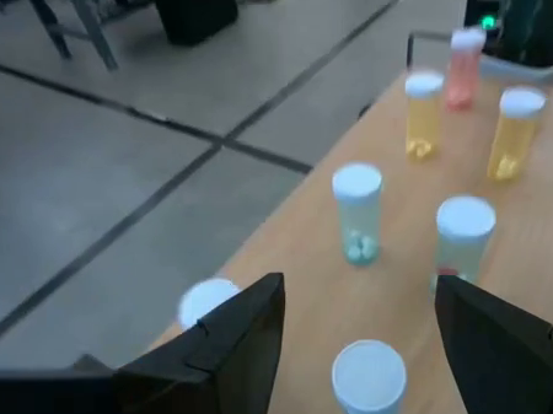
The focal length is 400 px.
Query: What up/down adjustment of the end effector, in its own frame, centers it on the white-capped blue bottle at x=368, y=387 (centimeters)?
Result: You'd move 5.5 cm down.
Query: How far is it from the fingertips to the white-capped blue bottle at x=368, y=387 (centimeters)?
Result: 6.0 cm, roughly.
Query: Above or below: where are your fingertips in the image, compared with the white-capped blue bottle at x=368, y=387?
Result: The fingertips appear above the white-capped blue bottle at x=368, y=387 in the image.
